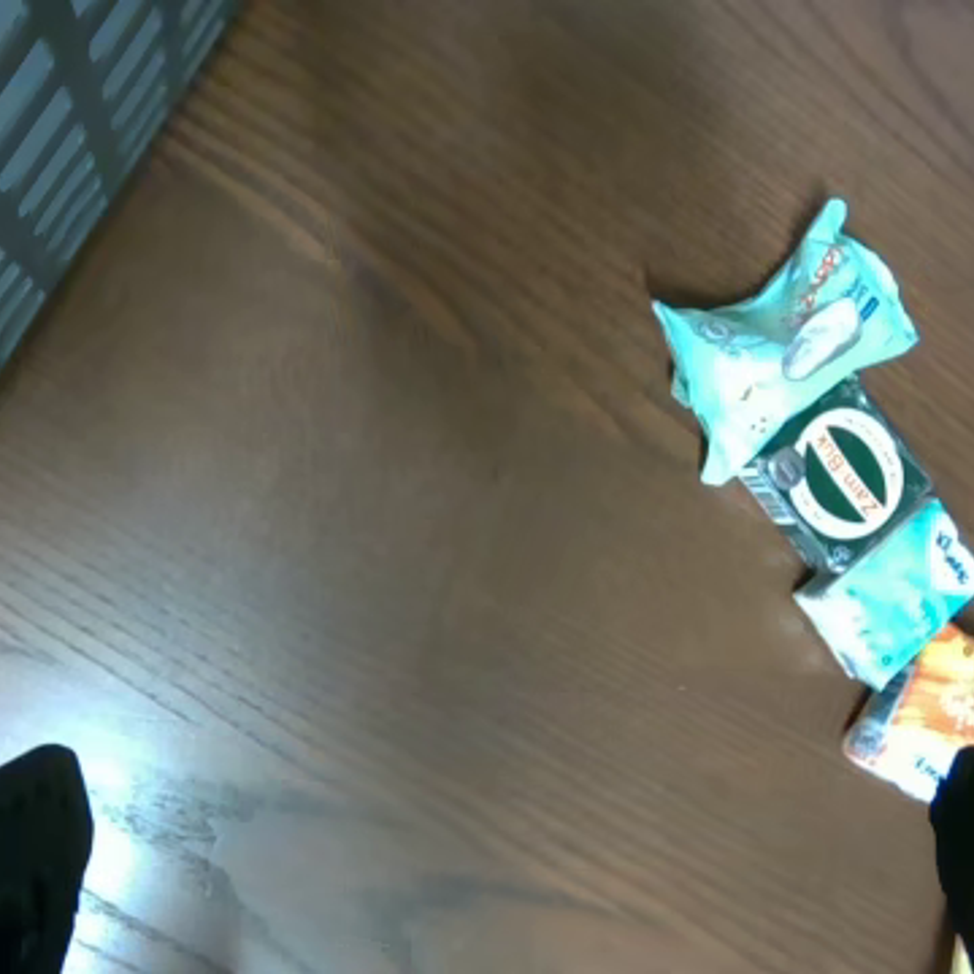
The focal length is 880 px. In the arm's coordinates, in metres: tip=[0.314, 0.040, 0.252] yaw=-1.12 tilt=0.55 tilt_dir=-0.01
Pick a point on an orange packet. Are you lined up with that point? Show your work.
Orange packet: at (940, 707)
Where the gripper would land: (325, 593)
Gap right in the image ≈ 0.262 m
Gap up in the image ≈ -0.049 m
Image right, in the arm's axes = (cos(yaw), sin(yaw)) = (cos(-1.12), sin(-1.12)) = (0.436, -0.900)
Image up, in the arm's axes = (-sin(yaw), cos(yaw)) = (0.900, 0.436)
Move = gap right · image right + gap up · image up = 0.262 · (0.436, -0.900) + (-0.049) · (0.900, 0.436) = (0.070, -0.257) m
New position = tip + move = (0.314, 0.040) + (0.070, -0.257) = (0.384, -0.217) m
Length of the move = √(0.070² + (-0.257)²) = 0.266 m
Lined up (within 0.02 m)? 0.266 ≥ 0.02, so no
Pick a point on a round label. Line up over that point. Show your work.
Round label: at (856, 477)
Where the gripper would land: (325, 593)
Gap right in the image ≈ 0.220 m
Gap up in the image ≈ 0.050 m
Image right, in the arm's axes = (cos(yaw), sin(yaw)) = (cos(-1.12), sin(-1.12)) = (0.436, -0.900)
Image up, in the arm's axes = (-sin(yaw), cos(yaw)) = (0.900, 0.436)
Move = gap right · image right + gap up · image up = 0.220 · (0.436, -0.900) + 0.050 · (0.900, 0.436) = (0.141, -0.176) m
New position = tip + move = (0.314, 0.040) + (0.141, -0.176) = (0.455, -0.136) m
Length of the move = √(0.141² + (-0.176)²) = 0.226 m
Lined up already (within 0.02 m)? 0.226 ≥ 0.02, so no
